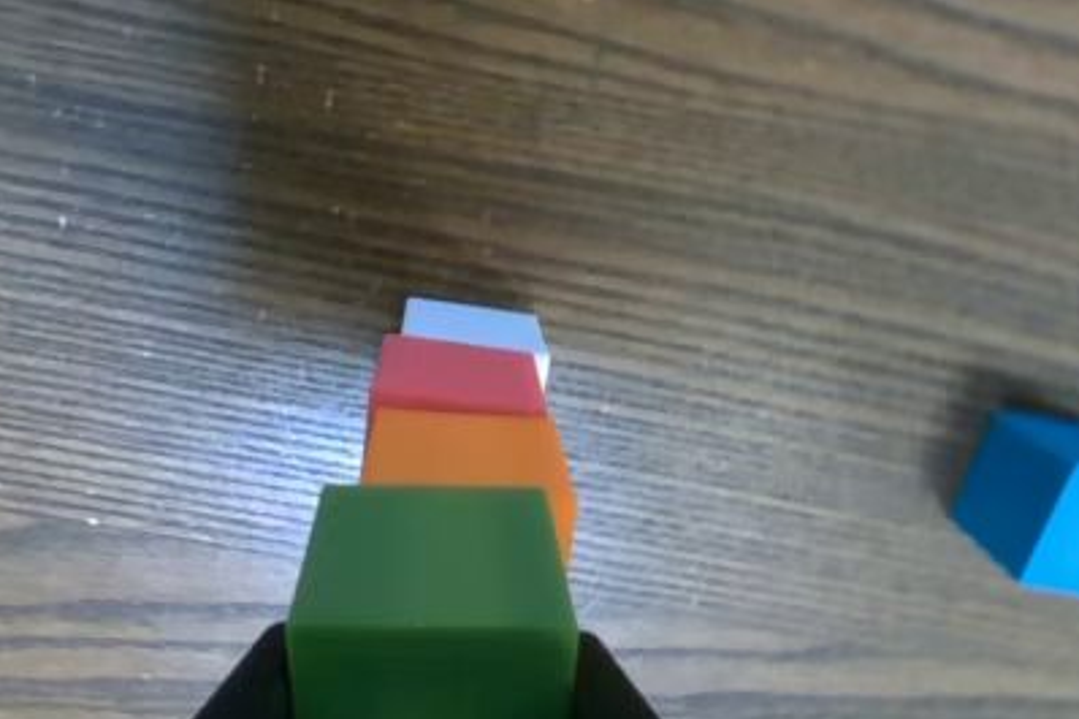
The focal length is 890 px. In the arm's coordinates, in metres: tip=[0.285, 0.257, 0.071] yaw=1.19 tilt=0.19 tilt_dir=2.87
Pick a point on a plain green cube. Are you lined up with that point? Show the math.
Plain green cube: at (432, 622)
Going straight down, the gripper lands at: (424, 681)
Offset right in the image ≈ 0.000 m
Offset up in the image ≈ 0.015 m
Image right, in the arm's axes = (cos(yaw), sin(yaw)) = (cos(1.19), sin(1.19)) = (0.372, 0.928)
Image up, in the arm's axes = (-sin(yaw), cos(yaw)) = (-0.928, 0.372)
Move = offset right × image right + offset up × image up = 0.000 × (0.372, 0.928) + 0.015 × (-0.928, 0.372) = (-0.014, 0.006) m
Target = tip + move = (0.285, 0.257) + (-0.014, 0.006) = (0.271, 0.263) m
Distance to move = √((-0.014)² + 0.006²) = 0.015 m
Lined up (within 0.02 m)? 0.015 < 0.02, so yes
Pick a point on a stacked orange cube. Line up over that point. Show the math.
Stacked orange cube: at (470, 449)
Going straight down, the gripper lands at: (424, 681)
Offset right in the image ≈ 0.004 m
Offset up in the image ≈ 0.019 m
Image right, in the arm's axes = (cos(yaw), sin(yaw)) = (cos(1.19), sin(1.19)) = (0.372, 0.928)
Image up, in the arm's axes = (-sin(yaw), cos(yaw)) = (-0.928, 0.372)
Move = offset right × image right + offset up × image up = 0.004 × (0.372, 0.928) + 0.019 × (-0.928, 0.372) = (-0.016, 0.011) m
Target = tip + move = (0.285, 0.257) + (-0.016, 0.011) = (0.269, 0.268) m
Distance to move = √((-0.016)² + 0.011²) = 0.019 m
Lined up to begin with (within 0.02 m)? 0.019 < 0.02, so yes
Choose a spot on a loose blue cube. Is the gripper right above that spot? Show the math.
Loose blue cube: at (1077, 500)
Going straight down, the gripper lands at: (424, 681)
Offset right in the image ≈ 0.115 m
Offset up in the image ≈ -0.001 m
Image right, in the arm's axes = (cos(yaw), sin(yaw)) = (cos(1.19), sin(1.19)) = (0.372, 0.928)
Image up, in the arm's axes = (-sin(yaw), cos(yaw)) = (-0.928, 0.372)
Move = offset right × image right + offset up × image up = 0.115 × (0.372, 0.928) + (-0.001) × (-0.928, 0.372) = (0.044, 0.106) m
Target = tip + move = (0.285, 0.257) + (0.044, 0.106) = (0.329, 0.363) m
Distance to move = √(0.044² + 0.106²) = 0.115 m
Lined up (within 0.02 m)? 0.115 ≥ 0.02, so no
